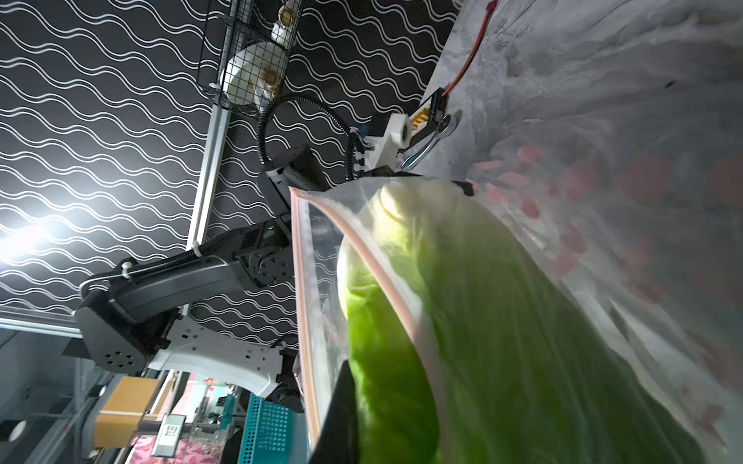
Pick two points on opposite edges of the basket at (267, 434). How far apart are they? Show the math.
Physical size ~ 13.5 cm
Opposite edges: (244, 428), (291, 437)
Apparent size = sqrt((291 - 244)**2 + (437 - 428)**2) = 48 px
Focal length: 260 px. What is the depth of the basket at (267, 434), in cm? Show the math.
Distance = focal length * physical size / apparent size = 260 * 13.5 / 48 = 73.1 cm
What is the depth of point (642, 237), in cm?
17.8
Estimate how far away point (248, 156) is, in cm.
60.9
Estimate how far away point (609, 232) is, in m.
0.196
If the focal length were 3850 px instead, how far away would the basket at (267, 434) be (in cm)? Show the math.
Distance = focal length * physical size / apparent size = 3850 * 13.5 / 48 = 1082.8 cm
